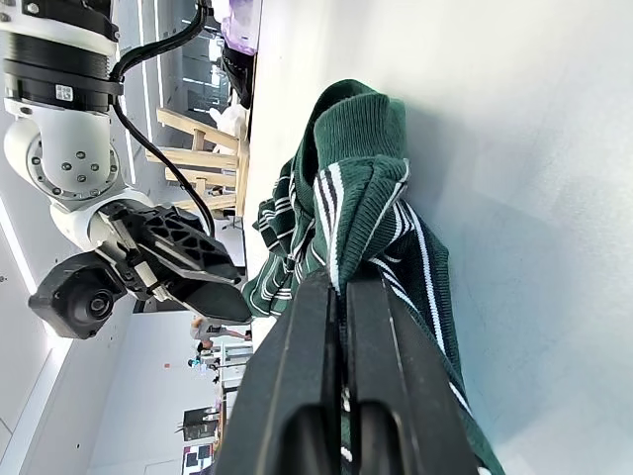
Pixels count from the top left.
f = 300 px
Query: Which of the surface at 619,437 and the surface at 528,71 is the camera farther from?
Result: the surface at 528,71
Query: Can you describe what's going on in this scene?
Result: A gripper is at a dark green garment with white stripes lying on a pale tabletop. Another robot arm, white and black, reaches in from the left. Behind it is a bright indoor room with wooden furniture and some people in the distance, and the view appears turned sideways.
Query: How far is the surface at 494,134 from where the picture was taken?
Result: roughly 3.9 inches
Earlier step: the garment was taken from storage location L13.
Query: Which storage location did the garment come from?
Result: The garment came from storage location L13.
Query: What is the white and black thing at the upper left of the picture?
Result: It is a robot arm with a black cable running along it.
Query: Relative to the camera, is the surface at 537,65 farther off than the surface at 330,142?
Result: no
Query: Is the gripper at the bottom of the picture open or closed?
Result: Closed, or very nearly so.
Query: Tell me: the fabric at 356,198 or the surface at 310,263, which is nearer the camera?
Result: the fabric at 356,198
